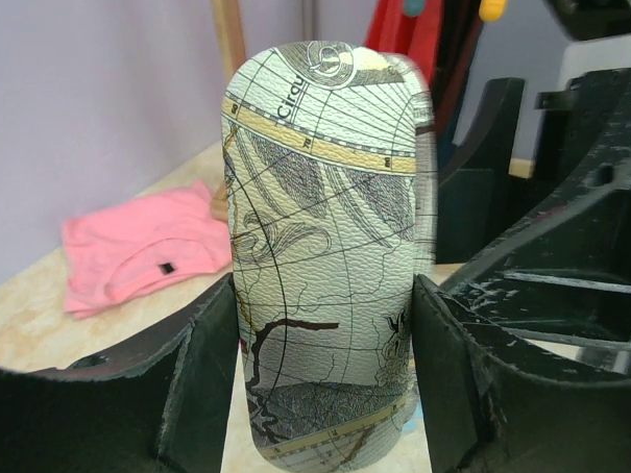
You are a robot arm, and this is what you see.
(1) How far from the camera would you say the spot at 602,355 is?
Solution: 16.0 cm
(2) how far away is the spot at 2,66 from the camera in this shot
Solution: 48.7 cm
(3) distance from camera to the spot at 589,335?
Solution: 14.6 cm
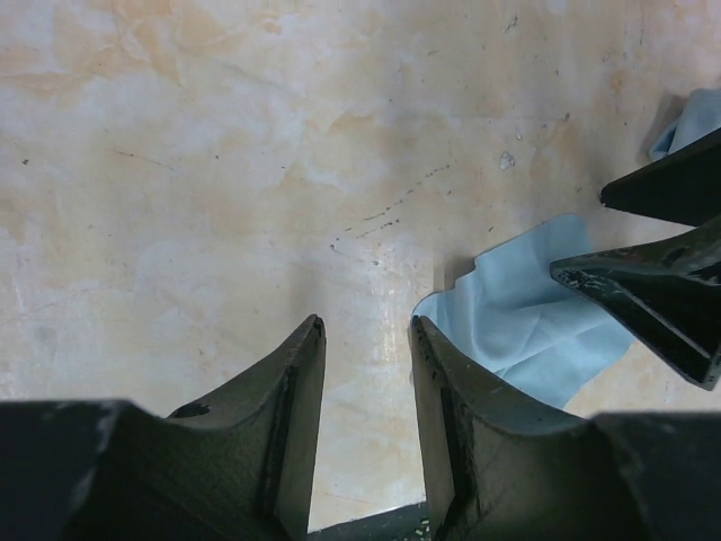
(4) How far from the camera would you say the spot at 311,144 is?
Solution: 18.2 cm
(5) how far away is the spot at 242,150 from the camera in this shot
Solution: 17.3 cm
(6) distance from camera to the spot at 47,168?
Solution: 15.2 cm
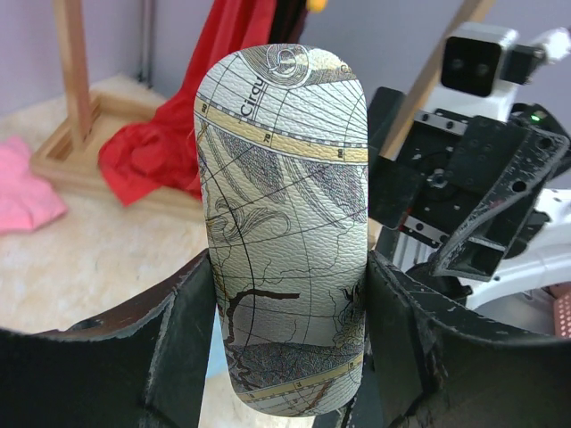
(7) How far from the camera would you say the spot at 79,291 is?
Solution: 45.6 cm
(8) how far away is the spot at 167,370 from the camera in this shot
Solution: 8.5 cm
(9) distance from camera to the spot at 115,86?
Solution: 78.2 cm
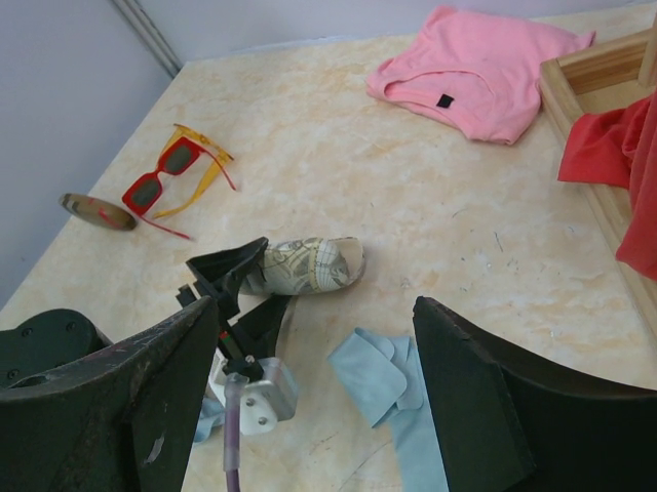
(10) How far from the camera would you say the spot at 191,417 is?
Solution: 11.6 cm
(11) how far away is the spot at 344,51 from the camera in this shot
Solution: 68.6 cm
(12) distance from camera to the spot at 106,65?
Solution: 80.2 cm
